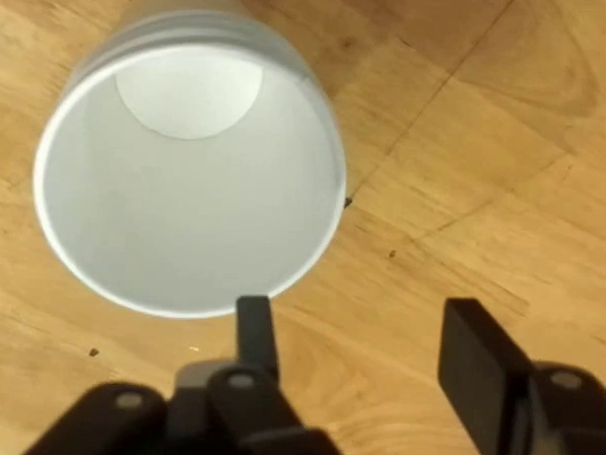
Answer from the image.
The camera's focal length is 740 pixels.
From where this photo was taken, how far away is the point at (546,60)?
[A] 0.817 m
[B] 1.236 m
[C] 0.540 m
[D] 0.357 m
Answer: D
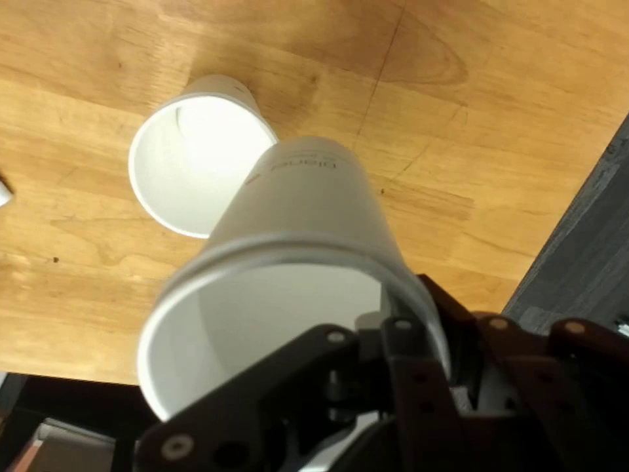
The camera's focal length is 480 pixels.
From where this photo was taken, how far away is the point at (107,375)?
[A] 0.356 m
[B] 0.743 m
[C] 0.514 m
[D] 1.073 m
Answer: C
